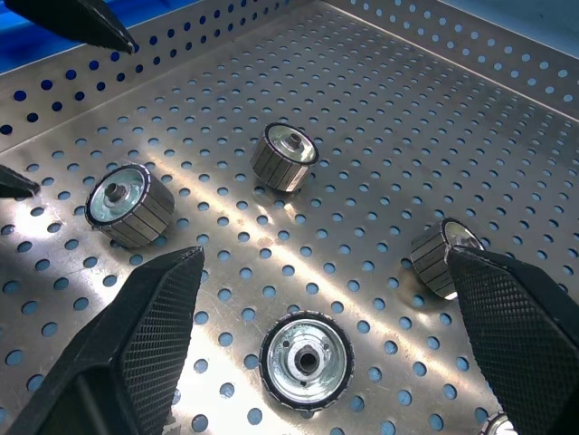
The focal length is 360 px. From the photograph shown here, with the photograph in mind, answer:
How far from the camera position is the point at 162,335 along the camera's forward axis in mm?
72

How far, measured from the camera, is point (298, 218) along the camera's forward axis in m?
0.221

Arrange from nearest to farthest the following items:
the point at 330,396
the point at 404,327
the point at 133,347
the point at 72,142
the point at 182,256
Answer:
the point at 133,347
the point at 182,256
the point at 330,396
the point at 404,327
the point at 72,142

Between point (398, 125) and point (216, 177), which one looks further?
point (398, 125)

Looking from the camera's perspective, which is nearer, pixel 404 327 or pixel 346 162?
pixel 404 327

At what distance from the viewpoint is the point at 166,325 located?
75 mm

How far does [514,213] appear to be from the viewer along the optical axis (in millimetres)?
245

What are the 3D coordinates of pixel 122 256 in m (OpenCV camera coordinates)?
(-0.087, 0.021, 0.190)

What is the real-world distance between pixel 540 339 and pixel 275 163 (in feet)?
0.533

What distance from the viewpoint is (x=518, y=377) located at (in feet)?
0.234

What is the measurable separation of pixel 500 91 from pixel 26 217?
398 mm

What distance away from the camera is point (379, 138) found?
0.275 meters

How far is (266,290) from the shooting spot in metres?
0.190

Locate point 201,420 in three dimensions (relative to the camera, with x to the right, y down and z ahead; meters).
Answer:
(-0.036, 0.087, 0.152)

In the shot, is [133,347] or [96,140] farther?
[96,140]

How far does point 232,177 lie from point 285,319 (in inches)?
4.43

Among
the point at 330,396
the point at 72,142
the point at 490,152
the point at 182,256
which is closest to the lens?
the point at 182,256

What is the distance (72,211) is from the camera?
20.1 centimetres

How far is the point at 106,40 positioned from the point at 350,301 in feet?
0.568

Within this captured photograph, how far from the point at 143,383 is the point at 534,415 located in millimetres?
73

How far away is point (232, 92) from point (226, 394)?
0.709 ft

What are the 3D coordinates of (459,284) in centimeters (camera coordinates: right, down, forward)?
(4.7, 1.9, 9.8)

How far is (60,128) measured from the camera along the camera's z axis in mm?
236
